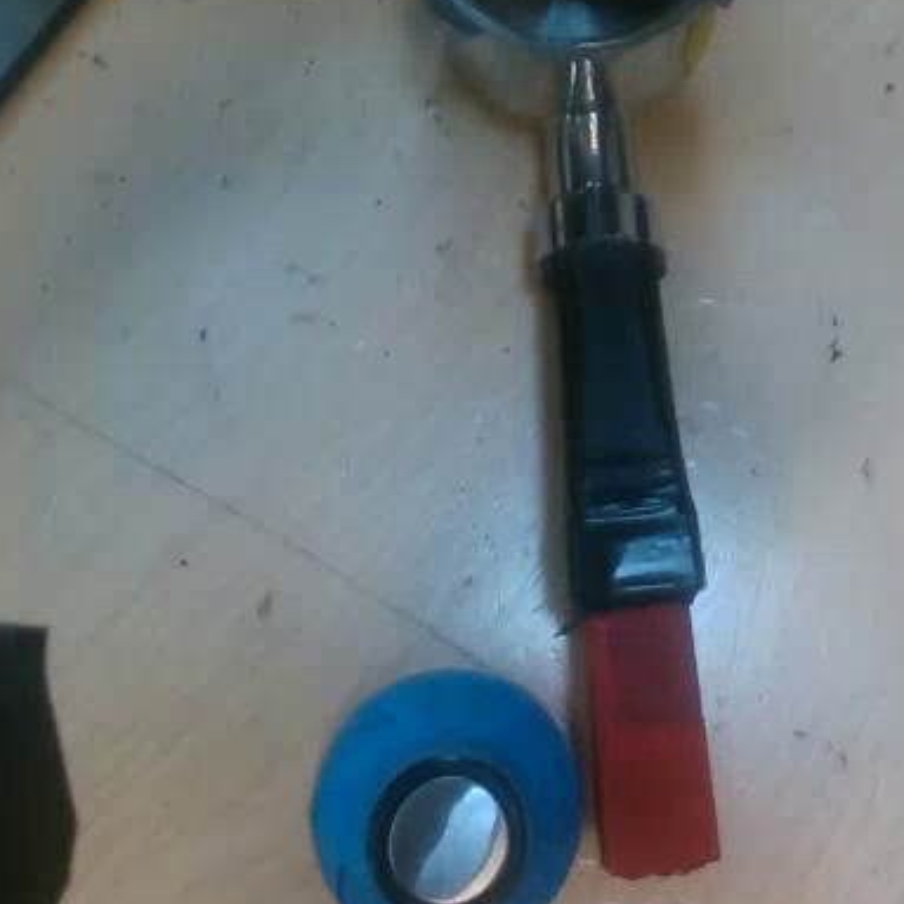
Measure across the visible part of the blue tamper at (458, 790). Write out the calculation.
True size ≈ 4.8 cm
Edges: (315, 790), (577, 790)
Size in the image = 577 - 315 = 262 px
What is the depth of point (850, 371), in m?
0.305
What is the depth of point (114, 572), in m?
0.282
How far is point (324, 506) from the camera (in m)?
0.289
